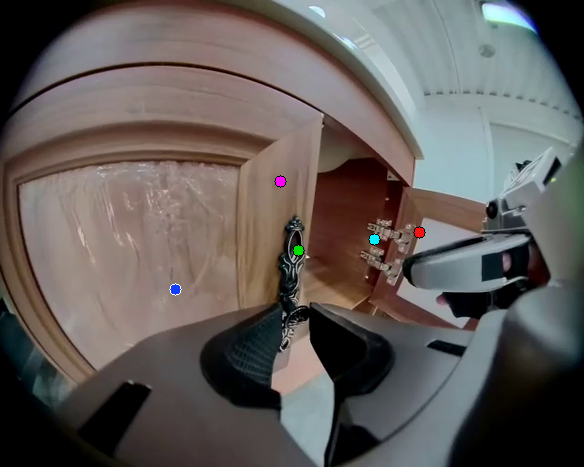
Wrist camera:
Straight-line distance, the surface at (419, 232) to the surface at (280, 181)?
288 mm.

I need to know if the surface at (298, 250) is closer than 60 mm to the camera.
Nope.

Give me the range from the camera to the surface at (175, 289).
64 mm.

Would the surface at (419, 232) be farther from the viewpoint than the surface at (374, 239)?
Nope.

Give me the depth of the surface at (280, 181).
91 mm.

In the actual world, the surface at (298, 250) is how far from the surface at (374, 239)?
294 mm.

